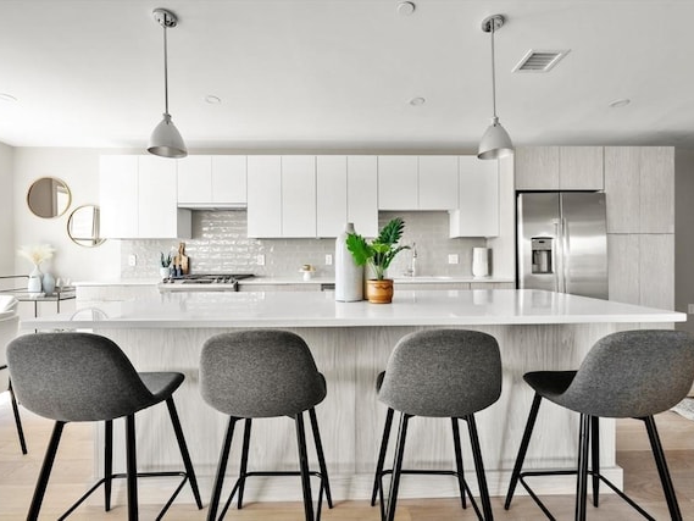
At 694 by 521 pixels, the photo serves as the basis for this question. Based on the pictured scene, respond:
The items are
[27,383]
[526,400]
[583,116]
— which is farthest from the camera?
[583,116]

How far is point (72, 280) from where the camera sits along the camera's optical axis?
4572mm

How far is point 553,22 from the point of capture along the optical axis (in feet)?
7.06

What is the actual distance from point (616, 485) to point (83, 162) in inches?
217

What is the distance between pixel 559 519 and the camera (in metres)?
1.72

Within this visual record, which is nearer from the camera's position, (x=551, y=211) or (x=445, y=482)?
(x=445, y=482)

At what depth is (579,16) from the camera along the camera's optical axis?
2.10 metres

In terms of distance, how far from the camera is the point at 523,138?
13.9 feet

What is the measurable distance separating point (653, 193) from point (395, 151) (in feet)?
8.83

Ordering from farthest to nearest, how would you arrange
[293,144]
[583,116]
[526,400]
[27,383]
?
1. [293,144]
2. [583,116]
3. [526,400]
4. [27,383]

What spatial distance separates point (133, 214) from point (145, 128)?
89 centimetres

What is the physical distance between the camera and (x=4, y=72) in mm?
2745

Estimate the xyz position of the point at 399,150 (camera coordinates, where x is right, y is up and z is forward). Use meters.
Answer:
(0.61, 1.28, 4.61)

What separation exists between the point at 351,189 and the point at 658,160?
3123 millimetres

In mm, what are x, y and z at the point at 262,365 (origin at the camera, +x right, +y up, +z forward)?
(-271, -338, 1287)

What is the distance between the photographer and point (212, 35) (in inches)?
90.4

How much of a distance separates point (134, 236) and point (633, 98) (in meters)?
4.77

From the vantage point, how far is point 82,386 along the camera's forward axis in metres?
1.30

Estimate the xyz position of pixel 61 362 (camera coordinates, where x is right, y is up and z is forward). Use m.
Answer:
(-0.91, -0.33, 1.29)

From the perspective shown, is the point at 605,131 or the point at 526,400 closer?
the point at 526,400

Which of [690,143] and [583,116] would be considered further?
[690,143]

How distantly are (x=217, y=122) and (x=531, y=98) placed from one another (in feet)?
8.97

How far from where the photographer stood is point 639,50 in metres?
2.45
